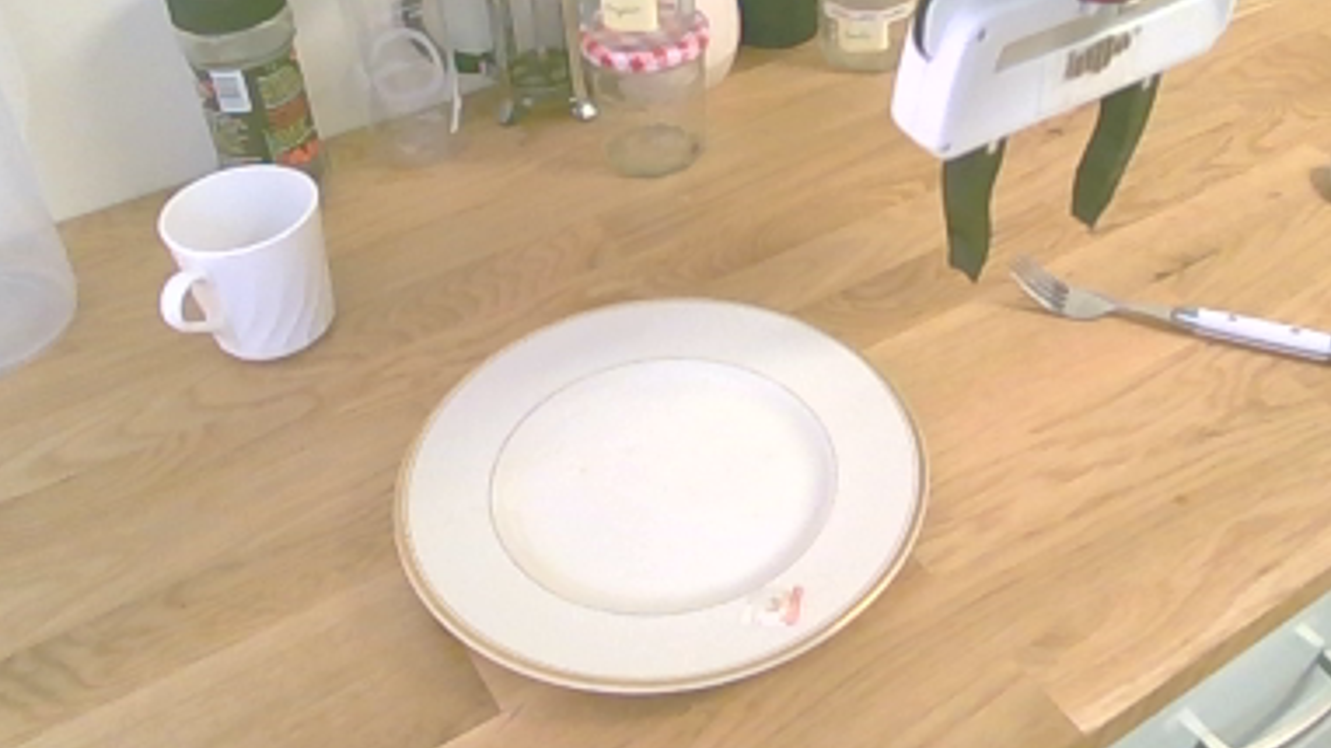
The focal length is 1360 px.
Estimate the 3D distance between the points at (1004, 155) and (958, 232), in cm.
5.5
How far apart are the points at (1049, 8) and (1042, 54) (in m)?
0.024
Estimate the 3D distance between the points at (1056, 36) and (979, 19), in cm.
5.8
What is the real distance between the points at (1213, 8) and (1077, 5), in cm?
10.8
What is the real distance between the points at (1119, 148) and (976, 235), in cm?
9.7
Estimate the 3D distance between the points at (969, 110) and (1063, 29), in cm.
6.0
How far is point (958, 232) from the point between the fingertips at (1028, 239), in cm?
5.6
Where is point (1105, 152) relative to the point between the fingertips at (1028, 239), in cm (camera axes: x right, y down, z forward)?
3.8, -4.6, -1.2
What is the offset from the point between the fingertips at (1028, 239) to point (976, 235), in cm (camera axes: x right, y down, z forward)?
-3.5, -0.2, -5.0
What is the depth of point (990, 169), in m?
0.653
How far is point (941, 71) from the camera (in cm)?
58.7
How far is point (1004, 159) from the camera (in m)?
0.655
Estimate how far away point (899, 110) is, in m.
0.616
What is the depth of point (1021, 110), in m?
0.629
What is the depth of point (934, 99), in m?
0.595
